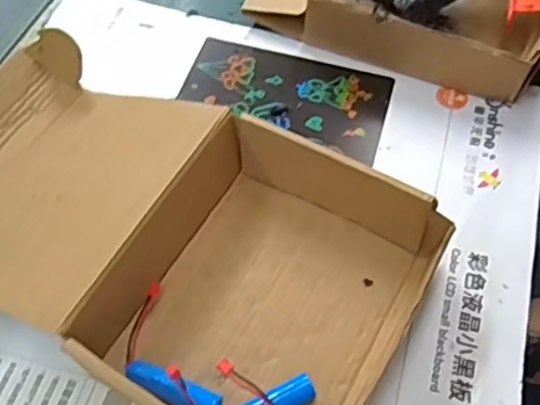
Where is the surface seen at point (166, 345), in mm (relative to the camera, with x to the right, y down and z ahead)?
(-56, 78, 376)

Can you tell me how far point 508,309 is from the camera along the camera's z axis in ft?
1.269

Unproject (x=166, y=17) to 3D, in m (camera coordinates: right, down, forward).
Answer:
(-0.078, -0.140, 0.514)

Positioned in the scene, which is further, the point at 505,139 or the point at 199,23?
the point at 199,23

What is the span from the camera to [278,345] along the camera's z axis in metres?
0.380

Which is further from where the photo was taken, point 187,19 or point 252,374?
point 187,19

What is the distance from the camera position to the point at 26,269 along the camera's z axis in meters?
0.368

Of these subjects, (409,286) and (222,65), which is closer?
(409,286)

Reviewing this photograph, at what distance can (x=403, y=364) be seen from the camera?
36.9 centimetres

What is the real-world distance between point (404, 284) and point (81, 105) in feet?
0.789

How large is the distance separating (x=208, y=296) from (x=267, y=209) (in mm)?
67

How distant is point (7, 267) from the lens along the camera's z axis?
37.2 cm

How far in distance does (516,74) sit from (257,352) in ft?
0.805

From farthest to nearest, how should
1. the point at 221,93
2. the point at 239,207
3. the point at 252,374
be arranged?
the point at 221,93 → the point at 239,207 → the point at 252,374

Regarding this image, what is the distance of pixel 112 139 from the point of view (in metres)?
0.420

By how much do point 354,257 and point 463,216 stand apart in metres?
0.076

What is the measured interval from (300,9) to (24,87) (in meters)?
0.196

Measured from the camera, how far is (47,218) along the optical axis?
39.1 centimetres

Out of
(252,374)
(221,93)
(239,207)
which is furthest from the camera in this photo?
(221,93)

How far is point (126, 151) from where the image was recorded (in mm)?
411

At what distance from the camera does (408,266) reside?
400 millimetres

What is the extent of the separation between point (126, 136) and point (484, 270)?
0.232 metres

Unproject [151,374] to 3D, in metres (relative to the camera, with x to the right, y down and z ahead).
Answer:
(-0.061, 0.088, 0.356)
